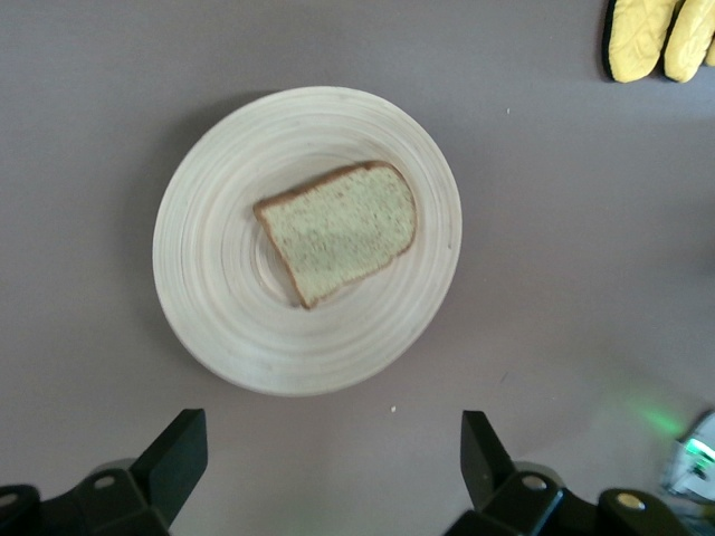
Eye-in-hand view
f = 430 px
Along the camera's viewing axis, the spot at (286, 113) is 364mm out.
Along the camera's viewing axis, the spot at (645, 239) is 665mm out.
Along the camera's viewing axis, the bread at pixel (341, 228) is 420mm out.
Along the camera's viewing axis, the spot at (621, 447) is 848mm out.
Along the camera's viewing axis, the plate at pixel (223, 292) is 411mm out.
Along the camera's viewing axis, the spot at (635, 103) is 566mm out.
